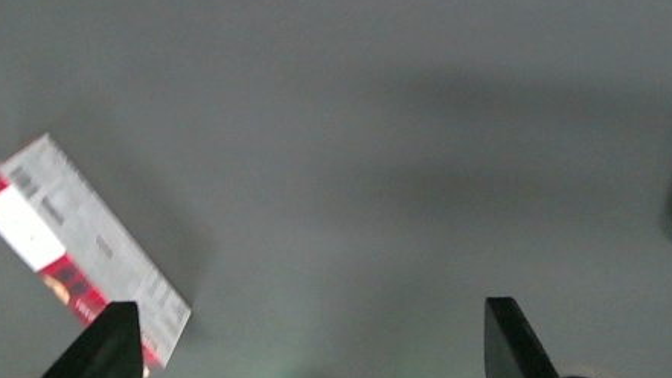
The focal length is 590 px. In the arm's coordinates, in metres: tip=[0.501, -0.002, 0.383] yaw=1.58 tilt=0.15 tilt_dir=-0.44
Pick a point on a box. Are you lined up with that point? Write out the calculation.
Box: pixel (34, 198)
Where the gripper would land: (362, 45)
Offset right in the image ≈ -0.280 m
Offset up in the image ≈ -0.120 m
Image right, in the arm's axes = (cos(yaw), sin(yaw)) = (cos(1.58), sin(1.58)) = (-0.009, 1.000)
Image up, in the arm's axes = (-sin(yaw), cos(yaw)) = (-1.000, -0.009)
Move = offset right · image right + offset up · image up = -0.280 · (-0.009, 1.000) + (-0.120) · (-1.000, -0.009) = (0.123, -0.279) m
Goal = tip + move = (0.501, -0.002) + (0.123, -0.279) = (0.624, -0.281) m
Length of the move = √(0.123² + (-0.279)²) = 0.305 m
Lined up (within 0.02 m)? 0.305 ≥ 0.02, so no
